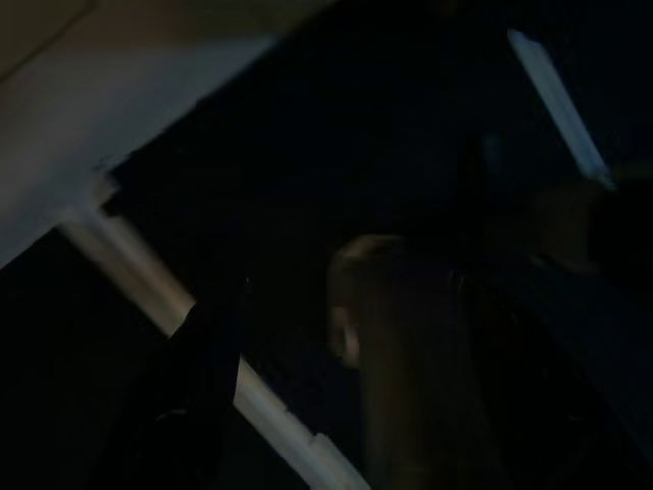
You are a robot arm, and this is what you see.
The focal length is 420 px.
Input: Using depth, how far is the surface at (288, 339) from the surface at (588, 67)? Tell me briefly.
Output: I get 574 millimetres.
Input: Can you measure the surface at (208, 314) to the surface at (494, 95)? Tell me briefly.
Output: It's about 602 millimetres.
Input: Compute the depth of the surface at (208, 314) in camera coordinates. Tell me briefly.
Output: Depth: 87 millimetres.
